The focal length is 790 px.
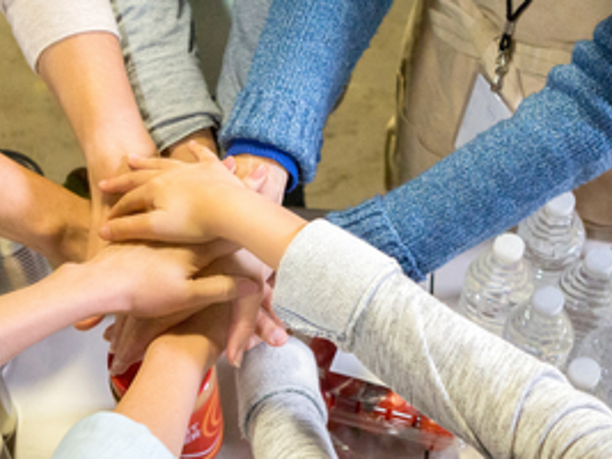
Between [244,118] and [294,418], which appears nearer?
[294,418]

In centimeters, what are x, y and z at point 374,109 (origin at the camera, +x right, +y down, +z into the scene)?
(20, -35, 233)

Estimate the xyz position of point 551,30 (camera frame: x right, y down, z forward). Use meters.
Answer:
(0.29, -0.24, 0.96)

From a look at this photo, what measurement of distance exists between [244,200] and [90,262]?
0.20 meters

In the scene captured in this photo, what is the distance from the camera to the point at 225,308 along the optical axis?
91 cm

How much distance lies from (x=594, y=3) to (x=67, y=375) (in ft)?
2.47

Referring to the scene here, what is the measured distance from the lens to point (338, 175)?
219 centimetres

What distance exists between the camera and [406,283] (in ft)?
2.28

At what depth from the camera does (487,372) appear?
2.07ft

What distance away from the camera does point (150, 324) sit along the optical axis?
2.93 ft

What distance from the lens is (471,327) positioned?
668 millimetres

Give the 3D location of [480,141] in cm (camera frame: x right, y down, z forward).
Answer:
(19, -10, 89)

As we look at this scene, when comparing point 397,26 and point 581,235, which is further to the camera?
point 397,26

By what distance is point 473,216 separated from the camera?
0.87 meters

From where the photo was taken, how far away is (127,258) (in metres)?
0.92

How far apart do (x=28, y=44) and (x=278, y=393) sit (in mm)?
589

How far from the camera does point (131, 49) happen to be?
1048mm

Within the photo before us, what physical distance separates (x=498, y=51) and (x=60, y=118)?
159 centimetres

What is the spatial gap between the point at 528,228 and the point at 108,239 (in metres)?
0.51

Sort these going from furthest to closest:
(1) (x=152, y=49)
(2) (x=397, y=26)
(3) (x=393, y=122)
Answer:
(2) (x=397, y=26), (3) (x=393, y=122), (1) (x=152, y=49)

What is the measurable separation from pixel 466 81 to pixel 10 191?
1.98 feet

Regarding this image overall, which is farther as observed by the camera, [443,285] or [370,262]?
[443,285]

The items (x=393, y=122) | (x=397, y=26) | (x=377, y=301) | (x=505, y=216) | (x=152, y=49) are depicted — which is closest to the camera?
(x=377, y=301)
